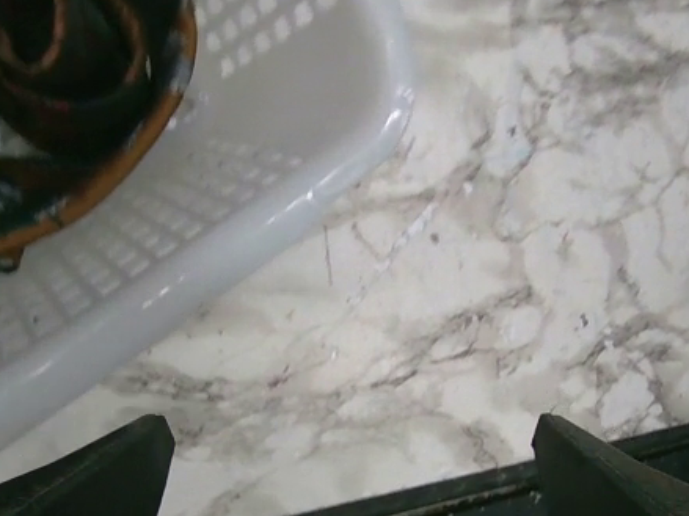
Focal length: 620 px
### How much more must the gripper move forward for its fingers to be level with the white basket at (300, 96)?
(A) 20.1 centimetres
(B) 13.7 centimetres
(B)

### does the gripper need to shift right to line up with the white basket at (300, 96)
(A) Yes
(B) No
(B)

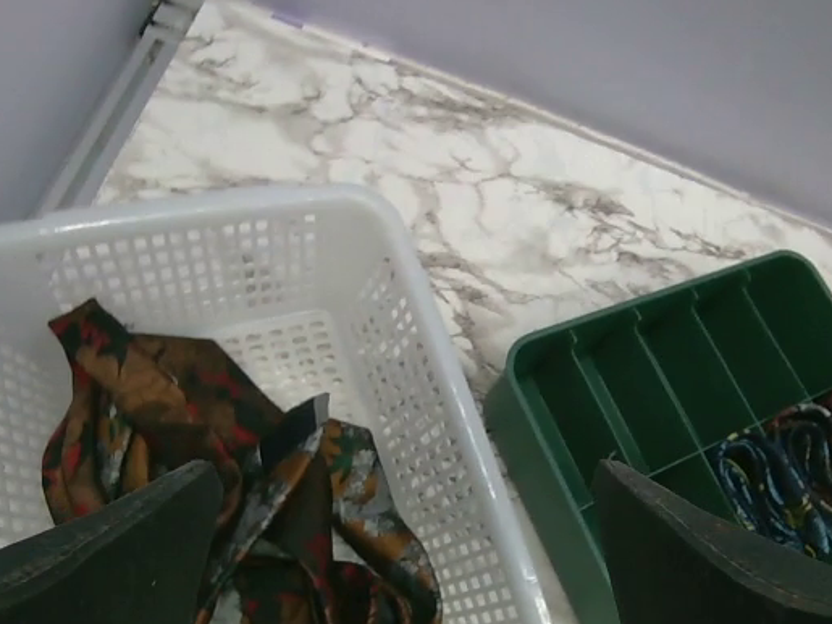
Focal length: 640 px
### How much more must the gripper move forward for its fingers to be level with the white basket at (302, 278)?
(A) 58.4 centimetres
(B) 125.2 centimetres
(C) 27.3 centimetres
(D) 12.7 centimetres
(C)

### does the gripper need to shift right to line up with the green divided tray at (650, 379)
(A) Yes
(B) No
(A)

